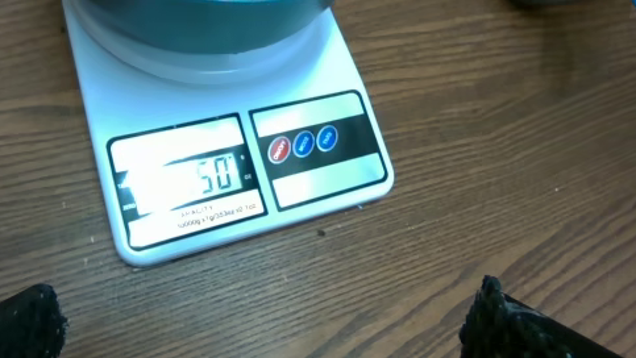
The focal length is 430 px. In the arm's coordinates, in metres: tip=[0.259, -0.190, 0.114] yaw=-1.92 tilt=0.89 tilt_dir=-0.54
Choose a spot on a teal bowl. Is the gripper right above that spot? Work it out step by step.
Teal bowl: at (185, 21)
Where the gripper would land: (211, 328)
Gap right in the picture ~ -0.026 m
Gap up in the picture ~ 0.107 m
Picture right, in the arm's axes = (cos(yaw), sin(yaw)) = (cos(-1.92), sin(-1.92)) = (-0.342, -0.940)
Picture up, in the arm's axes = (-sin(yaw), cos(yaw)) = (0.940, -0.342)
Move = gap right * picture right + gap up * picture up = -0.026 * (-0.342, -0.940) + 0.107 * (0.940, -0.342) = (0.109, -0.012) m
Target = tip + move = (0.259, -0.190) + (0.109, -0.012) = (0.368, -0.202) m
Distance to move = sqrt(0.109**2 + (-0.012)**2) = 0.110 m
Lined up (within 0.02 m)? 0.110 >= 0.02, so no
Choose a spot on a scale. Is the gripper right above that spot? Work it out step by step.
Scale: at (240, 152)
Where the gripper would land: (211, 328)
Gap right in the picture ~ 0.007 m
Gap up in the picture ~ 0.085 m
Picture right, in the arm's axes = (cos(yaw), sin(yaw)) = (cos(-1.92), sin(-1.92)) = (-0.342, -0.940)
Picture up, in the arm's axes = (-sin(yaw), cos(yaw)) = (0.940, -0.342)
Move = gap right * picture right + gap up * picture up = 0.007 * (-0.342, -0.940) + 0.085 * (0.940, -0.342) = (0.078, -0.036) m
Target = tip + move = (0.259, -0.190) + (0.078, -0.036) = (0.337, -0.226) m
Distance to move = sqrt(0.078**2 + (-0.036)**2) = 0.086 m
Lined up (within 0.02 m)? 0.086 >= 0.02, so no
